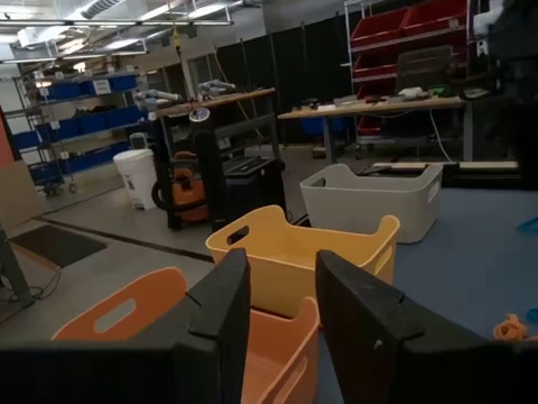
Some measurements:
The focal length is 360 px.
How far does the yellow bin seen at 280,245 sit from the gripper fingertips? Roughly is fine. 42 cm from the fingertips.
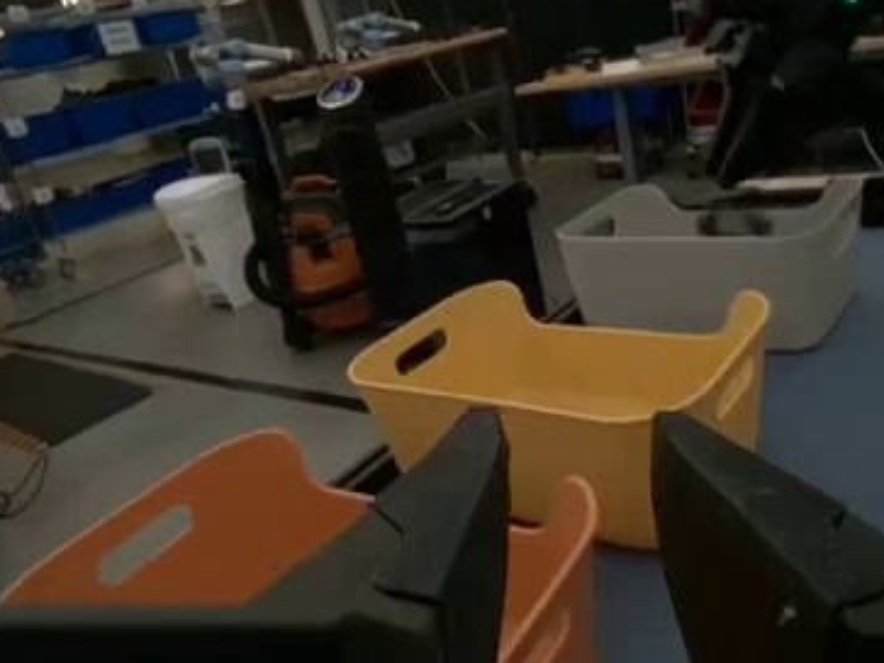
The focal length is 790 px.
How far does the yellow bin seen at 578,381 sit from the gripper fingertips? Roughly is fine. 39 cm from the fingertips.
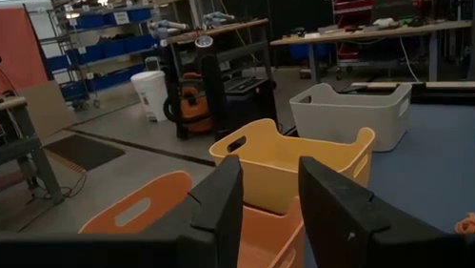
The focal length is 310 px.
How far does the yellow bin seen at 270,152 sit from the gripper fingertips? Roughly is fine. 42 cm from the fingertips.
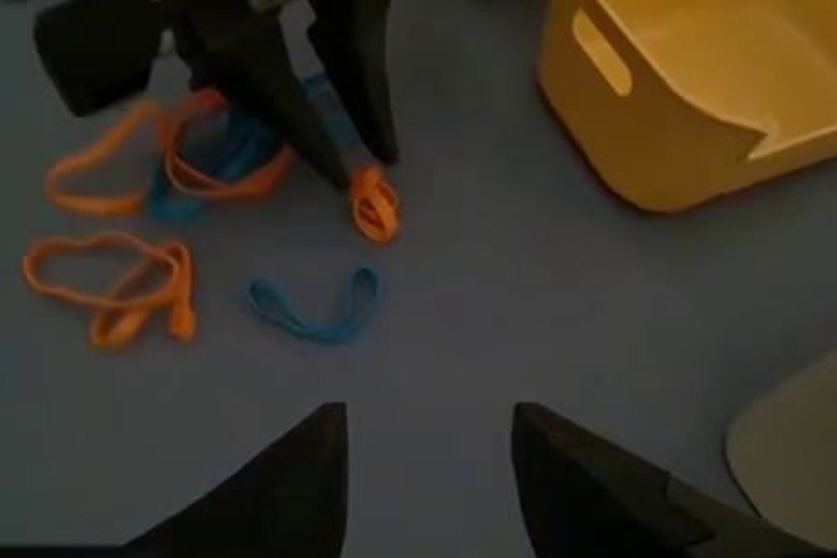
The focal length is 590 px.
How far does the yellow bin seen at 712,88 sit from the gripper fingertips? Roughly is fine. 33 cm from the fingertips.
